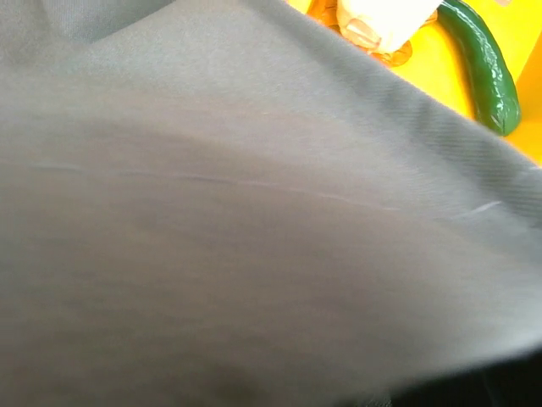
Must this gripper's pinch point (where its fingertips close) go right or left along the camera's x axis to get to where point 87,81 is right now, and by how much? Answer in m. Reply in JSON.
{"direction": "left", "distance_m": 0.110}

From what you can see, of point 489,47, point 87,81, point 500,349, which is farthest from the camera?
point 489,47

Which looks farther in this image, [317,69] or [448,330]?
[317,69]

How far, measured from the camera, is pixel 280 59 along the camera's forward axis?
21.7cm

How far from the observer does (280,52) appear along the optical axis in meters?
0.22

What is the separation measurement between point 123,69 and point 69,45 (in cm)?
3.8

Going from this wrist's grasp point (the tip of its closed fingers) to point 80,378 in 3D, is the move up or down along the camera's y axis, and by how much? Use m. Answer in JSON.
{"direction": "down", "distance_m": 0.022}

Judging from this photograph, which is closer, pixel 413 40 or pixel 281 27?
pixel 281 27

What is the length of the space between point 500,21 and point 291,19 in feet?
0.66

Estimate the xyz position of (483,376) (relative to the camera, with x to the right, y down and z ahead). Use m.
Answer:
(0.041, 0.033, 0.064)

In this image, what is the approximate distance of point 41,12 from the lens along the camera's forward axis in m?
0.20

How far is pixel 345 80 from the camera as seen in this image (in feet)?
0.72

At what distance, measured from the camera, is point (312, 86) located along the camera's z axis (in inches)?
8.51

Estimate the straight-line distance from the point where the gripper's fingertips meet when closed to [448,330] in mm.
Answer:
84

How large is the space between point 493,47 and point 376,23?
12.5cm

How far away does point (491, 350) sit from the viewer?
0.203 ft

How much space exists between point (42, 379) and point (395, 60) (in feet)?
0.97

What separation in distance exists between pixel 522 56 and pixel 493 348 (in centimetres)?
34.5

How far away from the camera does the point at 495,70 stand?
0.27m

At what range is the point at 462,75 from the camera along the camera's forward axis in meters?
0.29

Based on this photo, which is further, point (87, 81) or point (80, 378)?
point (87, 81)

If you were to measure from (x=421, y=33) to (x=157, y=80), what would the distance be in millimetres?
216

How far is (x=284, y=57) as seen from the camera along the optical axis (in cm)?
21.7

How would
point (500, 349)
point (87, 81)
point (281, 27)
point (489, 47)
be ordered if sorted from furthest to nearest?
point (489, 47)
point (281, 27)
point (87, 81)
point (500, 349)

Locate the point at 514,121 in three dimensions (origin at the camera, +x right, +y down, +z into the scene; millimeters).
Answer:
(212, -75, 287)

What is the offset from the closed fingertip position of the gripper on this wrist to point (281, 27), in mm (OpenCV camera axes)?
(8, -139, 71)

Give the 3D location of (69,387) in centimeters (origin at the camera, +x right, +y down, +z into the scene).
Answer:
(-4.6, 4.1, 7.5)
